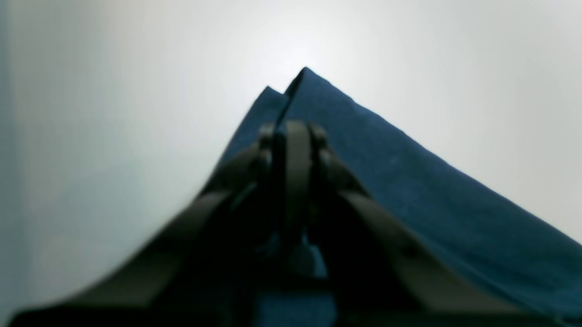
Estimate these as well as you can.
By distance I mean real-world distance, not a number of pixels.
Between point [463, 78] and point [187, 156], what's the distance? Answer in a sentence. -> The distance is about 19.0 centimeters.
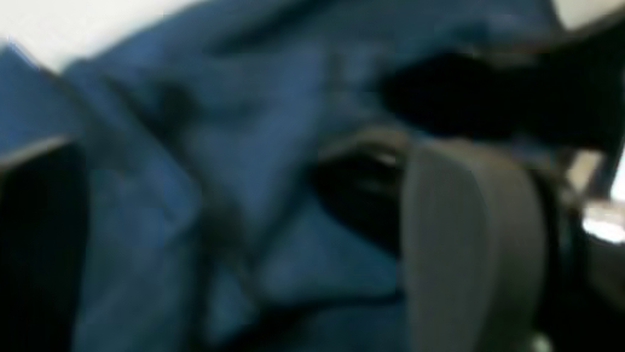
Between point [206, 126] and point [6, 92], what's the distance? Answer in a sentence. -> The distance is about 5.9 centimeters.
